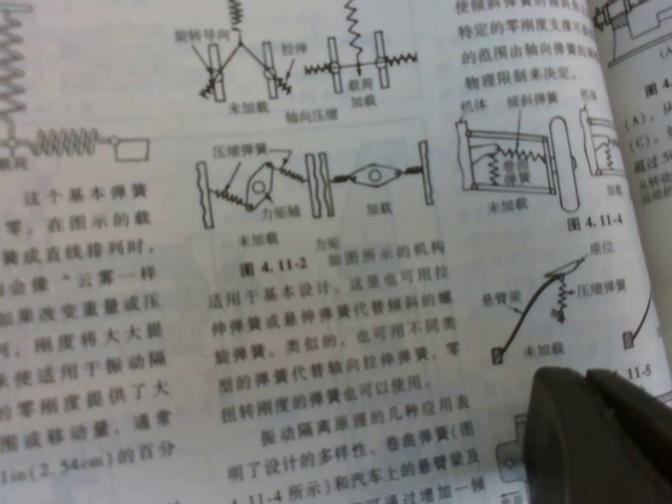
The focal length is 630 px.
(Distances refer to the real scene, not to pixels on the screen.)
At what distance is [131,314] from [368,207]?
1.91 inches

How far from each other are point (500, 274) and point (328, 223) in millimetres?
36

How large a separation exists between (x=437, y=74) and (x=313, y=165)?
1.29 inches

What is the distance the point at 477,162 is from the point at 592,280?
34 millimetres

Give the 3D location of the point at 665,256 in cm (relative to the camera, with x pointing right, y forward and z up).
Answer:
(7.0, 13.4, 0.1)

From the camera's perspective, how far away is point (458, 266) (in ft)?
0.41

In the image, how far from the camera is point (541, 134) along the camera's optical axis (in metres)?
0.13

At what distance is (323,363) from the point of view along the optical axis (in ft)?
0.39

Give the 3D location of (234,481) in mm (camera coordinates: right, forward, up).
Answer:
(-17, 113, -39)

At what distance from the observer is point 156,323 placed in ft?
0.37

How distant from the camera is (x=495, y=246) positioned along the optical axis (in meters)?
0.13

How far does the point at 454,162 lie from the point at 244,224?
4.4 cm

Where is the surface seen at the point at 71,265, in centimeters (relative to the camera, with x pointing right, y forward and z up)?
(-4.6, 11.3, -0.1)

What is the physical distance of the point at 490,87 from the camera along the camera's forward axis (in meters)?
0.13

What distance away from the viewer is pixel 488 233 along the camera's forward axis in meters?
0.13

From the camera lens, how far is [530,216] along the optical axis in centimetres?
13.0

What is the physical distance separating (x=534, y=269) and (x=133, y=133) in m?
0.08

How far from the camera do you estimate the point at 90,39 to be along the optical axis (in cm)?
12.0
